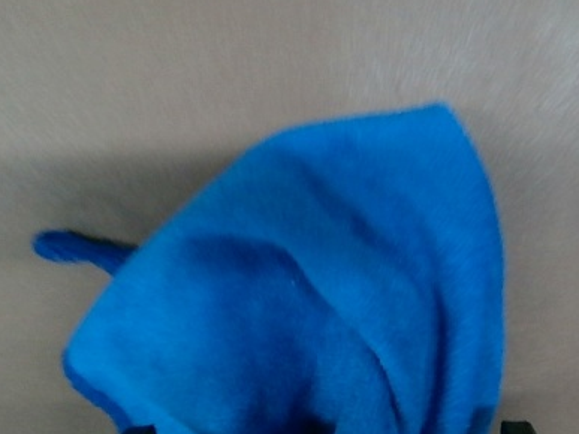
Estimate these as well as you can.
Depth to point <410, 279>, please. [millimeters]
145 mm
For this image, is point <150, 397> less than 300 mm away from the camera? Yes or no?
yes
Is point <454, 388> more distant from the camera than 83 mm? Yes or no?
yes
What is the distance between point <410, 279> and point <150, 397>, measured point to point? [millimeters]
73 mm
